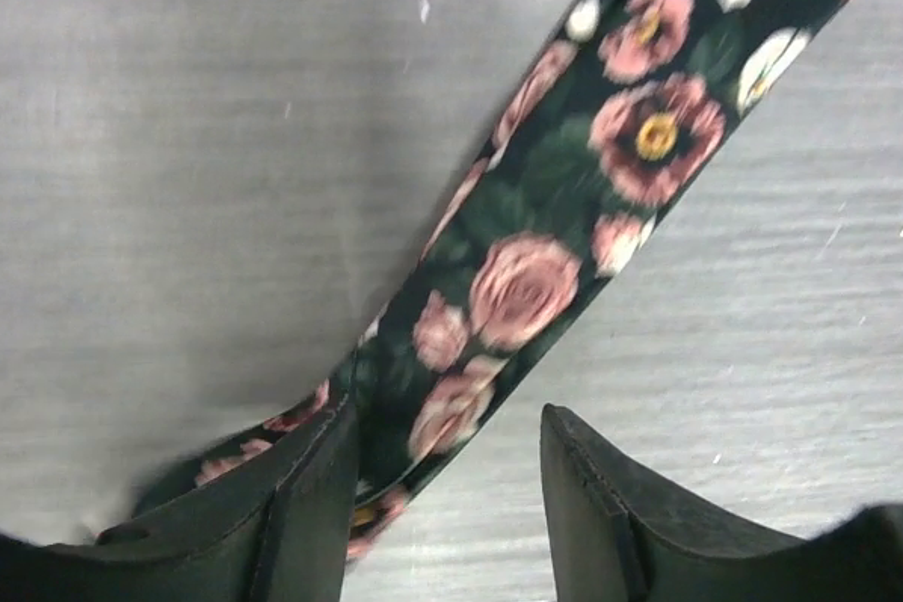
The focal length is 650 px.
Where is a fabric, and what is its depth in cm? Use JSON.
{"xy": [668, 52], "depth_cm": 12.9}
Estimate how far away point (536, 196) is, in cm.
14.0
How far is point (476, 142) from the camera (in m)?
0.137
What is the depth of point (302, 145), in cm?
13.4
